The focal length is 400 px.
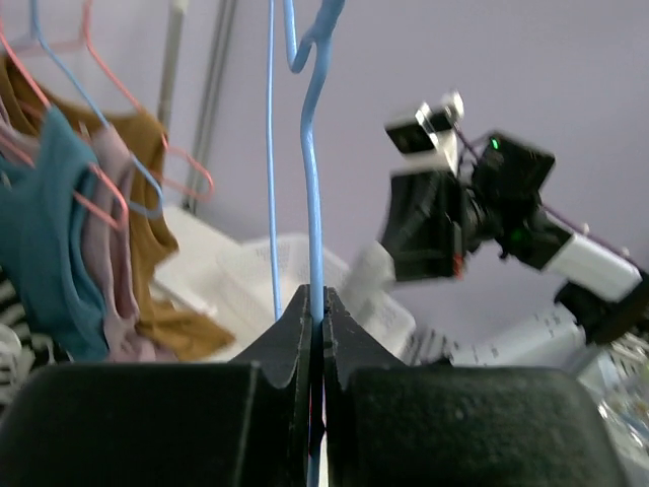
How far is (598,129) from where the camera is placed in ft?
2.276

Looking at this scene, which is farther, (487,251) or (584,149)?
(487,251)

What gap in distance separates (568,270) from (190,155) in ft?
3.000

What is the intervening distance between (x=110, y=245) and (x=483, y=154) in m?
0.412

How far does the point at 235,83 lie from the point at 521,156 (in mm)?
768

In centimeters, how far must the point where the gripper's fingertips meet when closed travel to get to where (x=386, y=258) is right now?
18.2

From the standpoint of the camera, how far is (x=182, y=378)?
0.110 feet

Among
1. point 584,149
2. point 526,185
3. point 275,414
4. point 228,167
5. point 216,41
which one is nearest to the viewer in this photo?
point 275,414

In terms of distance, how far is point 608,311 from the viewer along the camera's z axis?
1.767ft

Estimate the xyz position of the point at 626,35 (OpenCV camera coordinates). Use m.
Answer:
(0.489, -0.346, 0.638)

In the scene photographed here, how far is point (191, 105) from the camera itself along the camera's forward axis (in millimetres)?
960

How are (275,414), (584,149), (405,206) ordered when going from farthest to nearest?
(584,149)
(405,206)
(275,414)

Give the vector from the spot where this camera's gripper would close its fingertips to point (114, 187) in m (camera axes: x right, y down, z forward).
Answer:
(-0.200, -0.077, 0.225)

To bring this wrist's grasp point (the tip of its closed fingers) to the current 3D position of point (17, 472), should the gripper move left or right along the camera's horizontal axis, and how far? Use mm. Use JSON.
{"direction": "left", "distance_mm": 21}

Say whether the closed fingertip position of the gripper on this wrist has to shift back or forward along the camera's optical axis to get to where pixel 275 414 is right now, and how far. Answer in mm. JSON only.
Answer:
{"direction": "back", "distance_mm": 104}

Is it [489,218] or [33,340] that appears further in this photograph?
[33,340]

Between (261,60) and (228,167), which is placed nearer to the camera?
(261,60)

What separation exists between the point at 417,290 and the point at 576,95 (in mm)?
502

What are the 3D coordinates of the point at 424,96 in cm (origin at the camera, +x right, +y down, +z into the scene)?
(19.8, -30.3, 79.3)

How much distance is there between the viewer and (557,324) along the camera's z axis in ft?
1.900

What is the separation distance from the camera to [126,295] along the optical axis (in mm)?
467

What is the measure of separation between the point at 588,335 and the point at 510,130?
401mm

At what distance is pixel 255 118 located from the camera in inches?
37.95

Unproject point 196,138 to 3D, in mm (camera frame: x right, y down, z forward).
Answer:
(-340, -285, 1032)

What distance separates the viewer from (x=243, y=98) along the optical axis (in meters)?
0.959

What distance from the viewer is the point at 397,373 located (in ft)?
0.112

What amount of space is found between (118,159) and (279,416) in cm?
40.0
